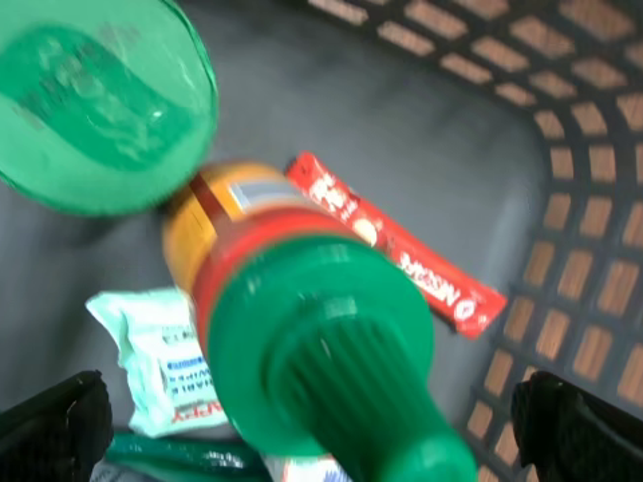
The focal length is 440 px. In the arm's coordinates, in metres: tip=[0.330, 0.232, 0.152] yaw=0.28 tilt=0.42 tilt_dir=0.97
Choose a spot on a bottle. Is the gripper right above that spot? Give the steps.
Bottle: at (315, 327)
Where the gripper would land: (314, 395)
Error right in the picture ≈ -0.001 m
Error up in the picture ≈ 0.016 m
Picture right, in the arm's axes = (cos(yaw), sin(yaw)) = (cos(0.28), sin(0.28)) = (0.961, 0.276)
Picture up, in the arm's axes = (-sin(yaw), cos(yaw)) = (-0.276, 0.961)
Move = error right × picture right + error up × picture up = -0.001 × (0.961, 0.276) + 0.016 × (-0.276, 0.961) = (-0.005, 0.015) m
New position = tip + move = (0.330, 0.232) + (-0.005, 0.015) = (0.325, 0.247) m
Length of the move = √((-0.005)² + 0.015²) = 0.016 m
Lined up (within 0.02 m)? 0.016 < 0.02, so yes
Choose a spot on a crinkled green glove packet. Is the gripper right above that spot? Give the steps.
Crinkled green glove packet: at (146, 319)
Where the gripper would land: (314, 395)
Error right in the picture ≈ -0.040 m
Error up in the picture ≈ -0.019 m (measured parallel to the ground, though from here the point appears above the landing spot)
Picture right, in the arm's axes = (cos(yaw), sin(yaw)) = (cos(0.28), sin(0.28)) = (0.961, 0.276)
Picture up, in the arm's axes = (-sin(yaw), cos(yaw)) = (-0.276, 0.961)
Move = error right × picture right + error up × picture up = -0.040 × (0.961, 0.276) + (-0.019) × (-0.276, 0.961) = (-0.033, -0.029) m
New position = tip + move = (0.330, 0.232) + (-0.033, -0.029) = (0.297, 0.203) m
Length of the move = √((-0.033)² + (-0.029)²) = 0.044 m
Lined up (within 0.02 m)? 0.044 ≥ 0.02, so no
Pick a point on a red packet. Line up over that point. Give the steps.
Red packet: at (468, 301)
Where the gripper would land: (314, 395)
Error right in the picture ≈ 0.137 m
Error up in the picture ≈ -0.031 m (measured parallel to the ground, though from here the point appears above the landing spot)
Picture right, in the arm's axes = (cos(yaw), sin(yaw)) = (cos(0.28), sin(0.28)) = (0.961, 0.276)
Picture up, in the arm's axes = (-sin(yaw), cos(yaw)) = (-0.276, 0.961)
Move = error right × picture right + error up × picture up = 0.137 × (0.961, 0.276) + (-0.031) × (-0.276, 0.961) = (0.140, 0.008) m
New position = tip + move = (0.330, 0.232) + (0.140, 0.008) = (0.470, 0.240) m
Length of the move = √(0.140² + 0.008²) = 0.140 m
Lined up already (within 0.02 m)? 0.140 ≥ 0.02, so no
